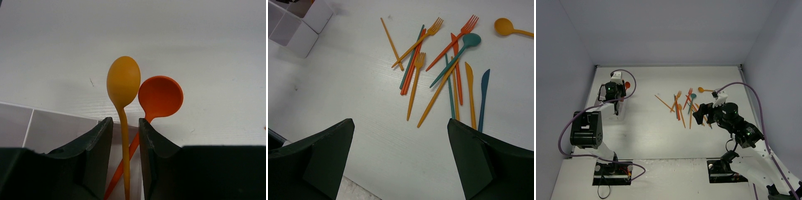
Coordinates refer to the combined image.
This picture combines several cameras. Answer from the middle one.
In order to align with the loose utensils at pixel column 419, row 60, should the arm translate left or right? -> Right
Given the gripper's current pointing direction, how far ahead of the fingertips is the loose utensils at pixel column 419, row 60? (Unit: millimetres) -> 259 mm
